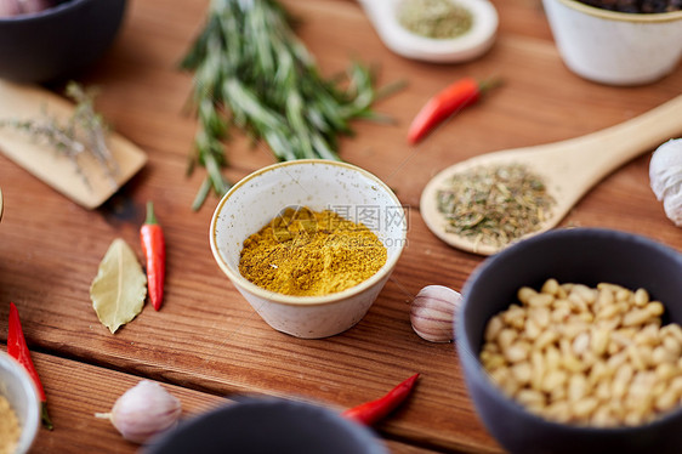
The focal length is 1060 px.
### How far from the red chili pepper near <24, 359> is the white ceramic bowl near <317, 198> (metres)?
0.148 m

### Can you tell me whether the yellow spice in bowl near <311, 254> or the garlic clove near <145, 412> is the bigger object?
the yellow spice in bowl

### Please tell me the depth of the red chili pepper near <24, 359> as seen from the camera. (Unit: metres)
0.458 m

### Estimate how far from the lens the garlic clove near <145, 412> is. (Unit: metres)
0.421 m

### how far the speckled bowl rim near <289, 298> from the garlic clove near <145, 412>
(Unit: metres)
0.073 m

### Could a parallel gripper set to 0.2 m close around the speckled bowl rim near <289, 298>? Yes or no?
yes

